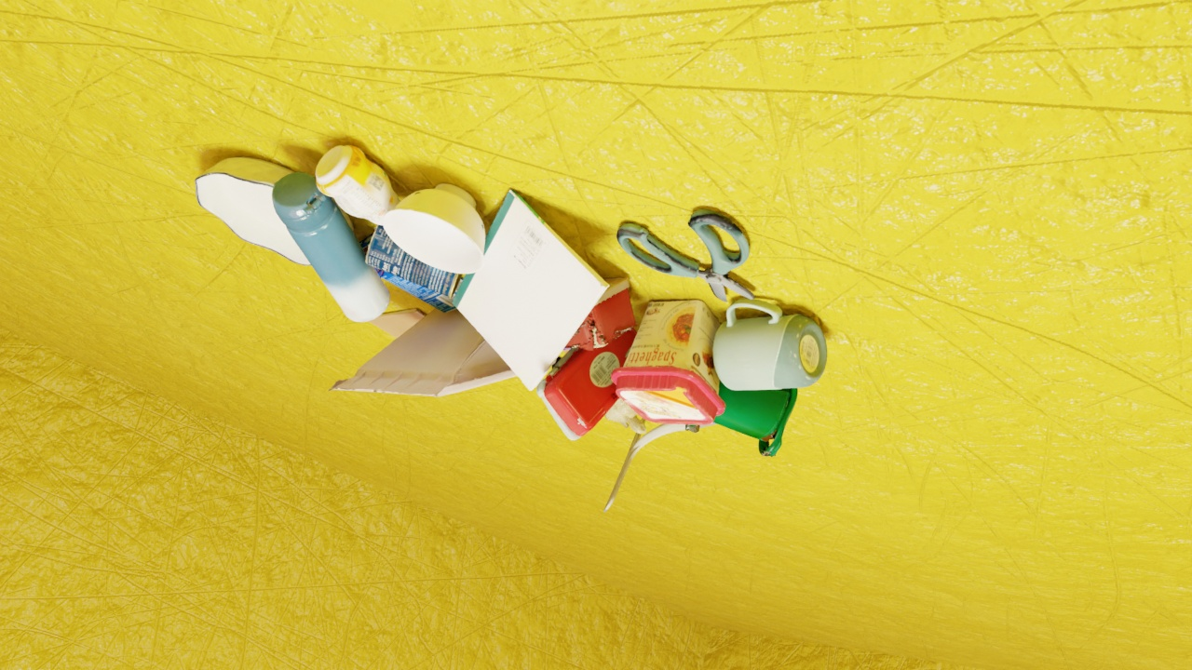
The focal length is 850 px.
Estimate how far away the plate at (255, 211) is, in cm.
108.7
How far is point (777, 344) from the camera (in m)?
0.923
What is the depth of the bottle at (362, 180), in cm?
94.2
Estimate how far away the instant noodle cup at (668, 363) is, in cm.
101.5
